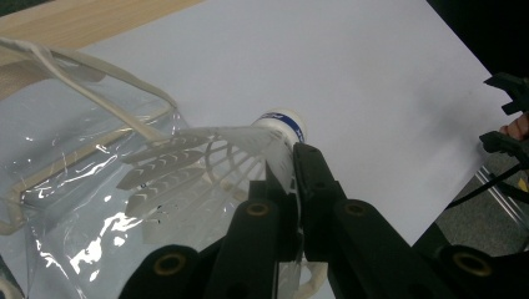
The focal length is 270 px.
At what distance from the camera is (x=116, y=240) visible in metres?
0.31

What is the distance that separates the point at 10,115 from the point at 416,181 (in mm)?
567

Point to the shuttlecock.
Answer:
(212, 154)

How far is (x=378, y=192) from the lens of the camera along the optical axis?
1.361ft

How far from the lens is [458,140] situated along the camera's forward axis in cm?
48.2

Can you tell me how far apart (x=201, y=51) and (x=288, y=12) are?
17.4 cm

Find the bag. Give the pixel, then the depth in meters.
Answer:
(69, 200), 0.312 meters

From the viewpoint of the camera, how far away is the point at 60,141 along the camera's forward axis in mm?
324

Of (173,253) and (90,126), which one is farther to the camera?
(90,126)

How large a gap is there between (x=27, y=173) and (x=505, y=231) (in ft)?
5.72

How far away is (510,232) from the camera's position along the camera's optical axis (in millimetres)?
1275

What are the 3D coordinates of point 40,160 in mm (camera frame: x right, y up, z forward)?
(-261, -12, 312)

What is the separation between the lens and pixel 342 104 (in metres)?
0.44

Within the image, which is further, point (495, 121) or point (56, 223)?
point (495, 121)

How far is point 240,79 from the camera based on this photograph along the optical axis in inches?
16.12

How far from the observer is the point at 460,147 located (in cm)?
47.8

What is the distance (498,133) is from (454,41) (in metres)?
0.28

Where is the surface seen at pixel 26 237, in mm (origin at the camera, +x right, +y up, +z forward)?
(-258, -95, 291)

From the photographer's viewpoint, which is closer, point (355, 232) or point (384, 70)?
point (355, 232)
